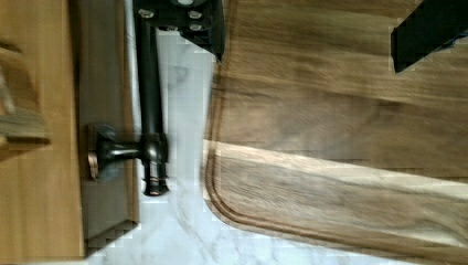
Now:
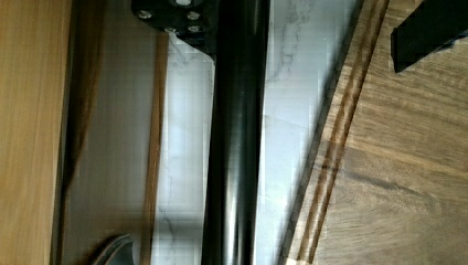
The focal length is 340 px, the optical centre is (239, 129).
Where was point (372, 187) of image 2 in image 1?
[244, 96]
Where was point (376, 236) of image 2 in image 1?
[249, 122]
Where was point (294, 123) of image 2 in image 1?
[201, 70]
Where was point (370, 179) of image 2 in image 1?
[242, 92]
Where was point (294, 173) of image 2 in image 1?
[205, 97]
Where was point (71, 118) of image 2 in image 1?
[75, 62]
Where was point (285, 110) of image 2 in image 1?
[196, 64]
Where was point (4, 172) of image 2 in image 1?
[55, 81]
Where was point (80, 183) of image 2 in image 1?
[82, 88]
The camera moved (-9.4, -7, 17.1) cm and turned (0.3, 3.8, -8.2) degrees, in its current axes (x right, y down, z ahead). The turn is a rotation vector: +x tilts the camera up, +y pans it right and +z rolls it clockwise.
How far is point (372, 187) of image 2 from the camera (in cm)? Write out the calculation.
Same point in image 1: (244, 96)
Lens distortion: small
With the camera's turn undone = (244, 96) rotated by (-0.3, -3.8, 8.2) degrees = (226, 97)
Parallax in x = 226 − 372 = -146 px
Pixels from centre = 226 − 239 = -13 px
Depth = (focal length × move right − pixels from centre × move ahead) ÷ parallax = (340 × (-9.4) − (-13) × 17.1) ÷ (-146) = (-3196 − (-222.3)) ÷ (-146) = -2973.7 ÷ (-146) = 20.4 cm
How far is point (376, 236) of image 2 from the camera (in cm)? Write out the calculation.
Same point in image 1: (249, 122)
Lens distortion: small
With the camera's turn undone = (249, 122) rotated by (-0.3, -3.8, 8.2) degrees = (227, 124)
Parallax in x = 227 − 376 = -149 px
Pixels from centre = 227 − 239 = -12 px
Depth = (focal length × move right − pixels from centre × move ahead) ÷ parallax = (340 × (-9.4) − (-12) × 17.1) ÷ (-149) = (-3196 − (-205.2)) ÷ (-149) = -2990.8 ÷ (-149) = 20.1 cm
